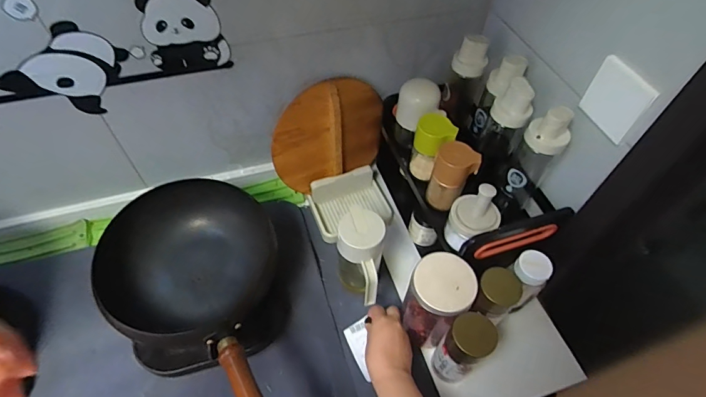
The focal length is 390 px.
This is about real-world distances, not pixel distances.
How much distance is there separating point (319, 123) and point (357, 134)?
0.103 meters

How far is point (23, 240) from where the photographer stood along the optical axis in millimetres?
801

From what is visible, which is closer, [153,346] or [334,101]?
[153,346]

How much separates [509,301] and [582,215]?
0.179 meters

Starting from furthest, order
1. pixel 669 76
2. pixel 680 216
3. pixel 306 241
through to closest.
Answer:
pixel 306 241 > pixel 680 216 > pixel 669 76

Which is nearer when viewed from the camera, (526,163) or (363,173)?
(526,163)

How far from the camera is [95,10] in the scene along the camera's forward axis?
1168 mm

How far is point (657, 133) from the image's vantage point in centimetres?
46.2

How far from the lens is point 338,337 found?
71.7cm

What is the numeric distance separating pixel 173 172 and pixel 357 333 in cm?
50.9

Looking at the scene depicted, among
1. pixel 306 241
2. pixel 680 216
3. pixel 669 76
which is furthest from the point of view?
pixel 306 241

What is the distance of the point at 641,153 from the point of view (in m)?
0.488

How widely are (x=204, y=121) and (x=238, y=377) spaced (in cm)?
48.6

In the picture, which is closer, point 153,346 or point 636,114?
point 636,114

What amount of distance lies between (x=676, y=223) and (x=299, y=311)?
2.101 feet

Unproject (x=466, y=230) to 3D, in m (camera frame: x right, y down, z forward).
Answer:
(0.176, 0.050, 0.609)

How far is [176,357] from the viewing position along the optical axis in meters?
0.644

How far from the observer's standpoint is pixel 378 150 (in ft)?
3.074

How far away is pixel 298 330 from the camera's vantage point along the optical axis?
2.349ft

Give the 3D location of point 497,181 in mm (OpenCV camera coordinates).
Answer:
(255, -30, 692)

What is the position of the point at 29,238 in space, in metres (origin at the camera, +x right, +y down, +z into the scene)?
(-0.661, 0.083, 0.805)

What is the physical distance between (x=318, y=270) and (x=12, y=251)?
619 millimetres

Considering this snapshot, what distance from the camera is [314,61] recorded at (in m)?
0.723
